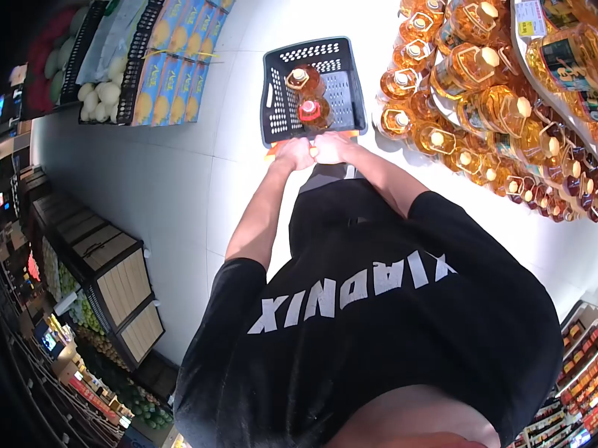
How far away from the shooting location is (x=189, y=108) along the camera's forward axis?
130.6cm

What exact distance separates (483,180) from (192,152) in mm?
1859

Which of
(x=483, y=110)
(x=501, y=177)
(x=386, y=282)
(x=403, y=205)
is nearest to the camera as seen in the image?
(x=386, y=282)

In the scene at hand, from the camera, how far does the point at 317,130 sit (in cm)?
117.9

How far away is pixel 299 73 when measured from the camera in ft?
2.77

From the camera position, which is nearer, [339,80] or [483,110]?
[483,110]

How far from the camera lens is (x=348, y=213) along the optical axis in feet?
1.43

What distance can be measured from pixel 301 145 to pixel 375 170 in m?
0.21

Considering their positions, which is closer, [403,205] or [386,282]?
[386,282]

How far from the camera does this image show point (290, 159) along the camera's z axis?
514mm

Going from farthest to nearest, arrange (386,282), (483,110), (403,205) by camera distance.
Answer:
(483,110) → (403,205) → (386,282)

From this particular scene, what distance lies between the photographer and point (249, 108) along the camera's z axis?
4.648 feet

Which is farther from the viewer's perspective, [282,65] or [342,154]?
[282,65]

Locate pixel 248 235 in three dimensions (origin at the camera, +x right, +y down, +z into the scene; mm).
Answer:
(-85, 18, 378)

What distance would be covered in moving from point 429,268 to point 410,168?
3.607ft

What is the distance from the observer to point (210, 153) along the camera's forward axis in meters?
1.52

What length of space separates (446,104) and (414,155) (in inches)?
22.97

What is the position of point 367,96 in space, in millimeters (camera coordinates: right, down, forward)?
(362, -718, 1091)

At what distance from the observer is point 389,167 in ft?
1.28

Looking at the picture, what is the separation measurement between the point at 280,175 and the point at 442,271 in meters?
0.37

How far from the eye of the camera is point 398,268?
239mm

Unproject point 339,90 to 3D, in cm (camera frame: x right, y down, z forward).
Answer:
(20.7, -74.9, 111.2)

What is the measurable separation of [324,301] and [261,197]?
260 mm
